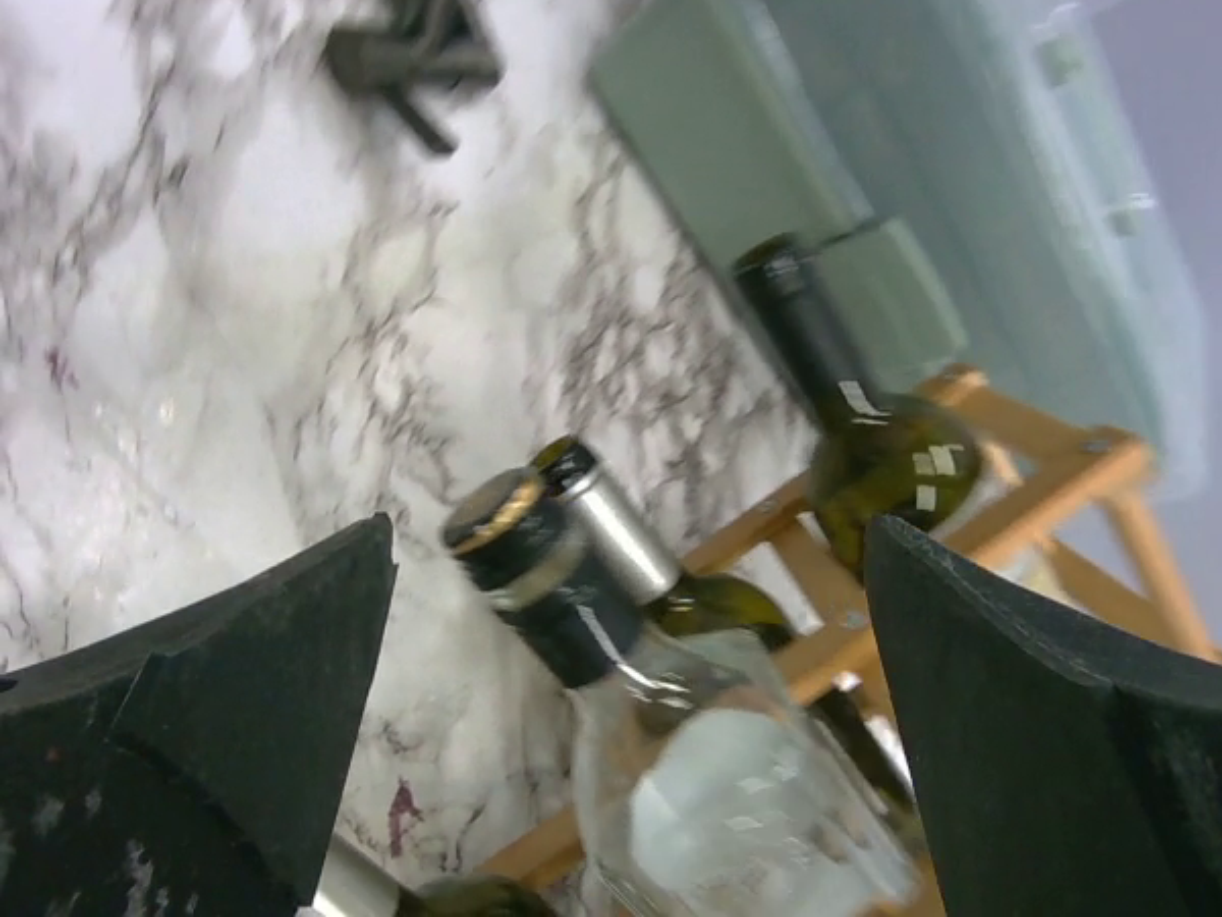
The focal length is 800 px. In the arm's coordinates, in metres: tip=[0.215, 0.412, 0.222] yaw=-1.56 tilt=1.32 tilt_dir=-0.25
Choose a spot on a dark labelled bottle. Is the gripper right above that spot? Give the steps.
Dark labelled bottle: at (355, 887)
Spot straight below the gripper: (478, 572)
Offset right in the picture ≈ 0.010 m (measured in the arm's xy plane; from this camera angle, the point appears left of the landing spot)
Offset up in the picture ≈ -0.074 m
Picture right, in the arm's axes = (cos(yaw), sin(yaw)) = (cos(-1.56), sin(-1.56)) = (0.011, -1.000)
Picture up, in the arm's axes = (-sin(yaw), cos(yaw)) = (1.000, 0.011)
Move = offset right × picture right + offset up × picture up = 0.010 × (0.011, -1.000) + (-0.074) × (1.000, 0.011) = (-0.074, -0.011) m
Target = tip + move = (0.215, 0.412) + (-0.074, -0.011) = (0.141, 0.401) m
Distance to move = √((-0.074)² + (-0.011)²) = 0.075 m
Lined up (within 0.02 m)? 0.075 ≥ 0.02, so no
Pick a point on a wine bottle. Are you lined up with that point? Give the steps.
Wine bottle: at (717, 810)
Spot straight below the gripper: (478, 572)
Offset right in the picture ≈ 0.061 m
Offset up in the picture ≈ -0.053 m
Picture right, in the arm's axes = (cos(yaw), sin(yaw)) = (cos(-1.56), sin(-1.56)) = (0.011, -1.000)
Picture up, in the arm's axes = (-sin(yaw), cos(yaw)) = (1.000, 0.011)
Move = offset right × picture right + offset up × picture up = 0.061 × (0.011, -1.000) + (-0.053) × (1.000, 0.011) = (-0.052, -0.062) m
Target = tip + move = (0.215, 0.412) + (-0.052, -0.062) = (0.163, 0.350) m
Distance to move = √((-0.052)² + (-0.062)²) = 0.081 m
Lined up (within 0.02 m)? 0.081 ≥ 0.02, so no
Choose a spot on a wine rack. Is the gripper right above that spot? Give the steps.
Wine rack: at (1084, 467)
Spot straight below the gripper: (478, 572)
Offset right in the picture ≈ 0.184 m
Offset up in the picture ≈ 0.046 m
Picture right, in the arm's axes = (cos(yaw), sin(yaw)) = (cos(-1.56), sin(-1.56)) = (0.011, -1.000)
Picture up, in the arm's axes = (-sin(yaw), cos(yaw)) = (1.000, 0.011)
Move = offset right × picture right + offset up × picture up = 0.184 × (0.011, -1.000) + 0.046 × (1.000, 0.011) = (0.048, -0.183) m
Target = tip + move = (0.215, 0.412) + (0.048, -0.183) = (0.263, 0.229) m
Distance to move = √(0.048² + (-0.183)²) = 0.189 m
Lined up (within 0.02 m)? 0.189 ≥ 0.02, so no
